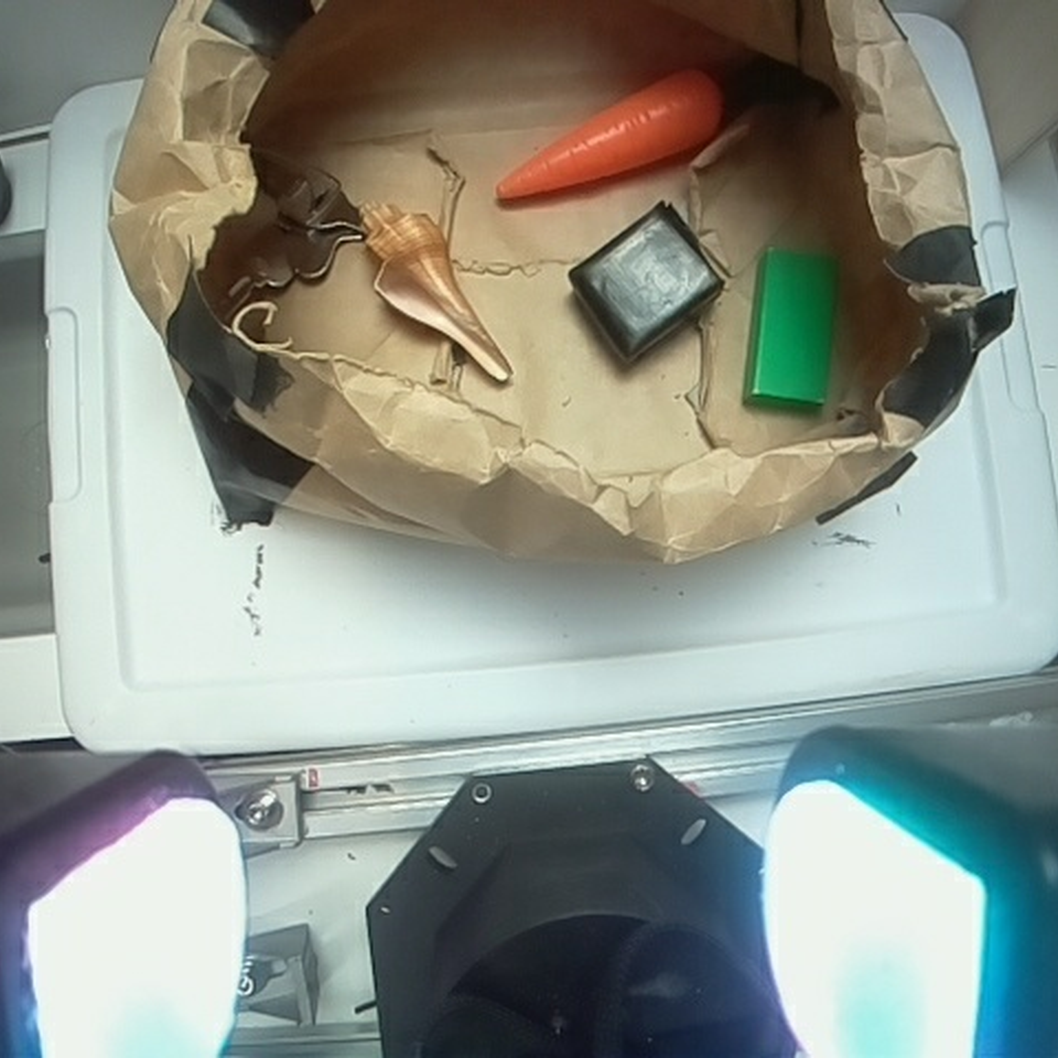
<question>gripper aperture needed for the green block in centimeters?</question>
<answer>3.1cm</answer>
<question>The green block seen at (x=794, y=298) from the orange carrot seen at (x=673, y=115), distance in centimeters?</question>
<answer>8.8cm</answer>
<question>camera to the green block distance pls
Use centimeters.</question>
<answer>28.3cm</answer>
